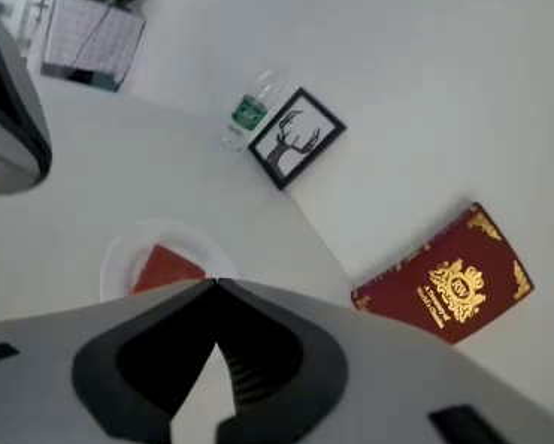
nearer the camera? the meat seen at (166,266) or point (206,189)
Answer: The meat seen at (166,266)
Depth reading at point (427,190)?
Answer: 399 mm
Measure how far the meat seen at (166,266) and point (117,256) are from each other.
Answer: 51 mm
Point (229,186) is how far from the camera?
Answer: 407 mm
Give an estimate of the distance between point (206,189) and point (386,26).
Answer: 508 mm
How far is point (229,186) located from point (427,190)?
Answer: 366 mm
